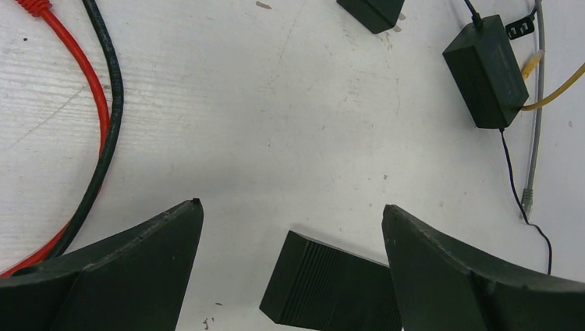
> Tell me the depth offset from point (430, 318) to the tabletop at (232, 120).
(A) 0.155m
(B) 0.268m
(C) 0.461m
(A)
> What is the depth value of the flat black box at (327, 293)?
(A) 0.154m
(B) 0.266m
(B)
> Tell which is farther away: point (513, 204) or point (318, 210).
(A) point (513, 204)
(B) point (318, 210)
(A)
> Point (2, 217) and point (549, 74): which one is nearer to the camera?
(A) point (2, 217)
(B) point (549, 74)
(A)
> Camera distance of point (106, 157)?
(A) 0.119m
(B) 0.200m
(B)
